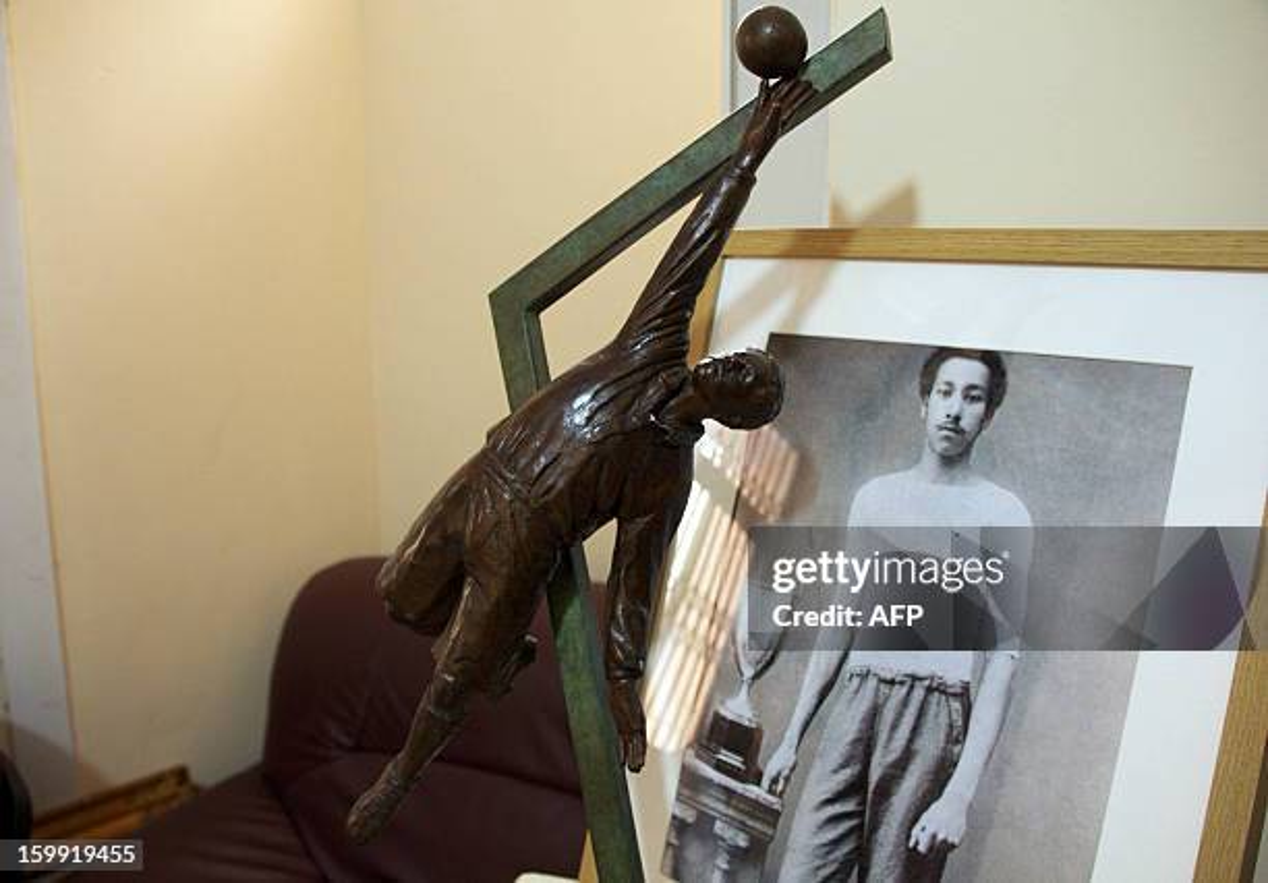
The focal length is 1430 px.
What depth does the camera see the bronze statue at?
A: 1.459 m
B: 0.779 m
B
